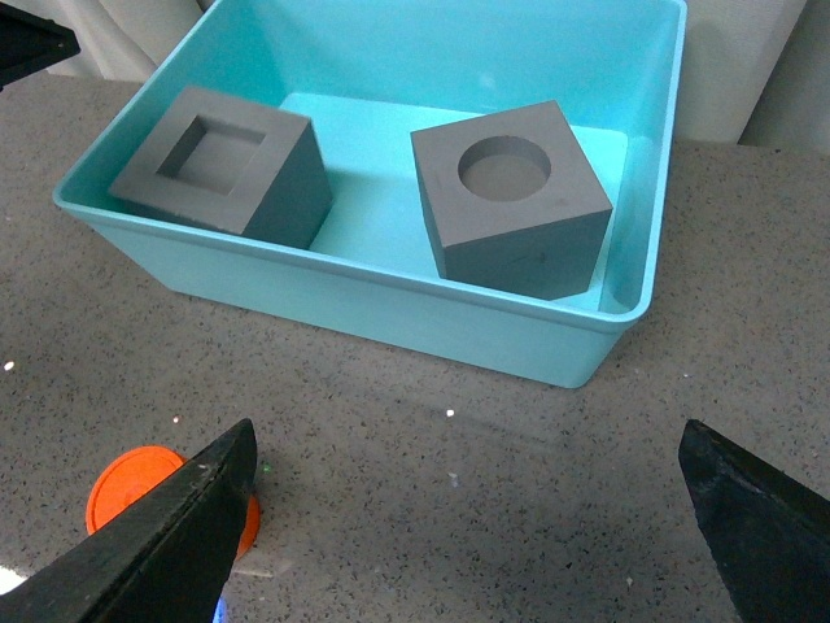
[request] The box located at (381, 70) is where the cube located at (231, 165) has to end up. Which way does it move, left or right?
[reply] right
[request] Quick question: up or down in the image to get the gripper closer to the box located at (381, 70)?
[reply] up
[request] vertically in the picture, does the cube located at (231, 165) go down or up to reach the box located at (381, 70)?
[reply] up
